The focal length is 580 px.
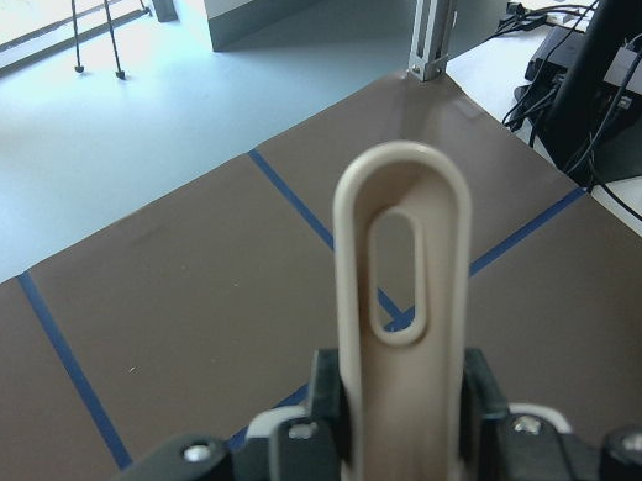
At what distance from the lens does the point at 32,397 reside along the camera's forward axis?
464 mm

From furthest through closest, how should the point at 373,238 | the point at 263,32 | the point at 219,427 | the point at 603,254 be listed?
the point at 263,32
the point at 603,254
the point at 219,427
the point at 373,238

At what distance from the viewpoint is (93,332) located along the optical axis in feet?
1.610

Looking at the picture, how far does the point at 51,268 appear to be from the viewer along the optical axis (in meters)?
0.525

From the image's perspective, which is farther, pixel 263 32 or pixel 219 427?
pixel 263 32

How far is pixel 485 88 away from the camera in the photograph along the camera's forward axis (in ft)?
2.409

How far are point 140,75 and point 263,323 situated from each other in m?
1.536

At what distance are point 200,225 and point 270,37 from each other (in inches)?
59.67

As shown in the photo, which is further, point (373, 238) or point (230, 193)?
point (230, 193)

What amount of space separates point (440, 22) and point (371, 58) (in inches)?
51.68

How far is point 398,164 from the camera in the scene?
0.129 meters

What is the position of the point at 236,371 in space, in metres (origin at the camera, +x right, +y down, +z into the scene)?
(-0.067, 0.105, 0.467)

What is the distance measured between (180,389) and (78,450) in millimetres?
83

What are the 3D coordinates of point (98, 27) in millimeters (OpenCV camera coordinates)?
(-721, -691, 1912)

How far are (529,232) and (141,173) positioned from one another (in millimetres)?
1290

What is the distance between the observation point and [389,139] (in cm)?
59.5

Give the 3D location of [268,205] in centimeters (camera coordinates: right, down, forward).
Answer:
(-5.0, -3.4, 55.4)

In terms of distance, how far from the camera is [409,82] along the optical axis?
63.9 cm

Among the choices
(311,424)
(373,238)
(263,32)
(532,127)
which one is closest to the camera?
(311,424)

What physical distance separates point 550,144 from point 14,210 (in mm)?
1383

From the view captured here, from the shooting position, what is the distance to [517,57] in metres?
0.762

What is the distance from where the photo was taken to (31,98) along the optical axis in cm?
177.2

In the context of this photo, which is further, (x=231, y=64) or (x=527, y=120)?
(x=231, y=64)
